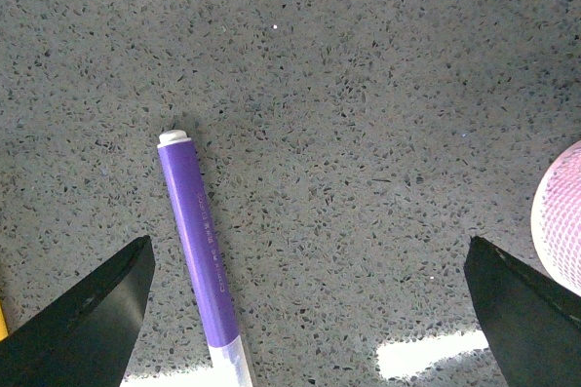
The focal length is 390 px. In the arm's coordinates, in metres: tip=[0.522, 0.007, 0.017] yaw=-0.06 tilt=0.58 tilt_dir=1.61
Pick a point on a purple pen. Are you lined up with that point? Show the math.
Purple pen: at (176, 150)
Going straight down, the gripper lands at: (296, 226)
Offset right in the picture ≈ -0.052 m
Offset up in the picture ≈ 0.033 m
Picture right, in the arm's axes = (cos(yaw), sin(yaw)) = (cos(-0.06), sin(-0.06)) = (0.998, -0.060)
Picture up, in the arm's axes = (-sin(yaw), cos(yaw)) = (0.060, 0.998)
Move = offset right × picture right + offset up × picture up = -0.052 × (0.998, -0.060) + 0.033 × (0.060, 0.998) = (-0.050, 0.036) m
New position = tip + move = (0.522, 0.007) + (-0.050, 0.036) = (0.472, 0.043) m
Distance to move = √((-0.050)² + 0.036²) = 0.062 m
Lined up (within 0.02 m)? 0.062 ≥ 0.02, so no
